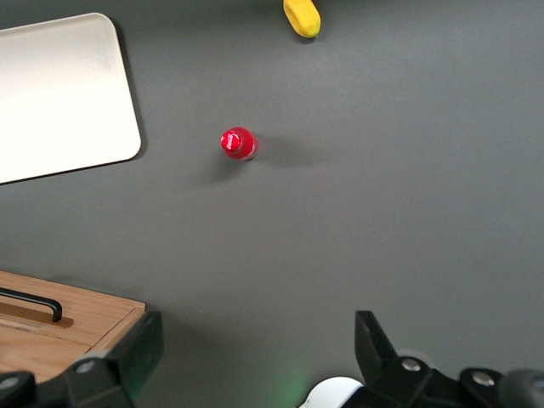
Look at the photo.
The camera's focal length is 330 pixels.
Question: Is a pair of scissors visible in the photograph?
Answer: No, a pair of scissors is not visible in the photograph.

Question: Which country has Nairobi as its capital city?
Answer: Nairobi is the capital city of Kenya.

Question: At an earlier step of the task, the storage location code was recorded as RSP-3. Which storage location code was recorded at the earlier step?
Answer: The storage location code recorded was RSP-3.

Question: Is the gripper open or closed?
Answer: The gripper is open.

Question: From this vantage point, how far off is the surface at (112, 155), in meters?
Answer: about 0.63 m

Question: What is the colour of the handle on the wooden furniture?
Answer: The handle on the wooden furniture is black.

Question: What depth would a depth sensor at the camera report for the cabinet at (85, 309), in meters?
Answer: about 0.57 m

